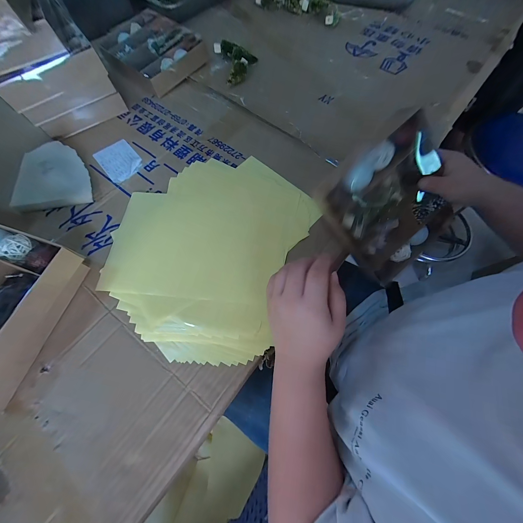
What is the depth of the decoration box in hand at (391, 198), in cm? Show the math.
Opposite edges: (322, 217), (428, 121)
True size ~ 21.5 cm
Apparent size = sqrt((428 - 322)**2 + (217 - 121)**2) = 143 px
Focal length ~ 230 px
Depth = focal length * true size / apparent size = 230 * 21.5 / 143 = 34.6 cm
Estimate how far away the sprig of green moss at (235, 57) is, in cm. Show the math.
Opposite edges: (213, 47), (247, 70)
True size ~ 9.6 cm
Apparent size = sqrt((247 - 213)**2 + (70 - 47)**2) = 41 px
Depth = focal length * true size / apparent size = 230 * 9.6 / 41 = 53.9 cm
